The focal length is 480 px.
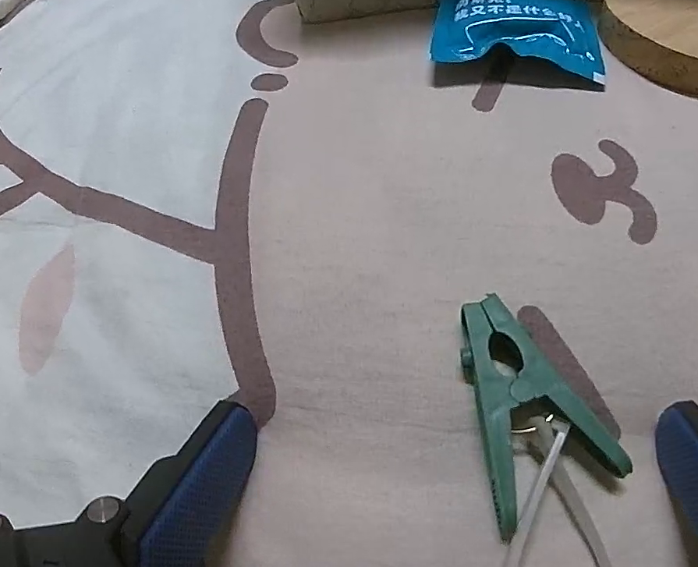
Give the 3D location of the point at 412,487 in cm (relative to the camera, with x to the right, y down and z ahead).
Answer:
(1.2, 4.2, 9.2)

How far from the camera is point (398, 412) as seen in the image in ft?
0.331

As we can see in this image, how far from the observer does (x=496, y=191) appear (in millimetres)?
123

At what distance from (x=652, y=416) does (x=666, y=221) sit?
2.18 inches

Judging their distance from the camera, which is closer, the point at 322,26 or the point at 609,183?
the point at 609,183

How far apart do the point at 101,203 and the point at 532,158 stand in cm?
14.5

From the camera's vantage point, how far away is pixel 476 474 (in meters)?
0.091

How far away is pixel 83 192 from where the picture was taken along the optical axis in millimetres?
161

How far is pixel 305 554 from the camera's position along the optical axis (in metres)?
0.090

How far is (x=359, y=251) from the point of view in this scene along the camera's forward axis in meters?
0.123

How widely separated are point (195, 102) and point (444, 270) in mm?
120

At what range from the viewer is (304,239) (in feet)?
0.420

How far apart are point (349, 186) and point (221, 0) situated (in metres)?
0.159

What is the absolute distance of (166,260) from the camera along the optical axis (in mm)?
135

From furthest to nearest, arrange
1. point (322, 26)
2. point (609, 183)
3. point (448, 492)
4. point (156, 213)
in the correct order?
point (322, 26)
point (156, 213)
point (609, 183)
point (448, 492)

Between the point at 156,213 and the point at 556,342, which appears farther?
the point at 156,213

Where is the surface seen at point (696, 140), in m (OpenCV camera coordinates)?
(0.109, -0.047, 0.118)

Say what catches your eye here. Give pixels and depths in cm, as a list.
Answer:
- blue sachet (515, 37): 14.2 cm
- green clothes peg (492, 429): 8.9 cm
- round wooden disc (678, 37): 12.5 cm
- bedsheet (378, 173): 13.4 cm
